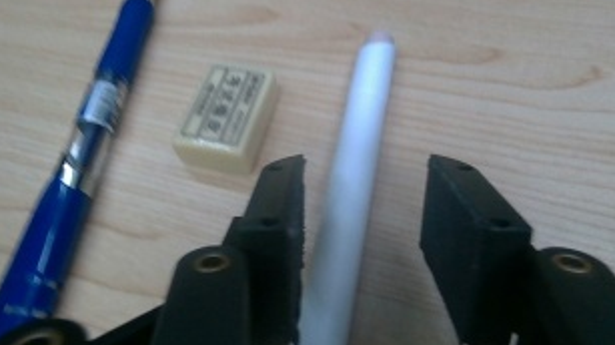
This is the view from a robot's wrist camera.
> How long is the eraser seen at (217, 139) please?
Approximately 3.4 centimetres
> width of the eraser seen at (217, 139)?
Approximately 2.3 centimetres
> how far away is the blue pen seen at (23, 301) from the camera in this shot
Approximately 10.9 centimetres
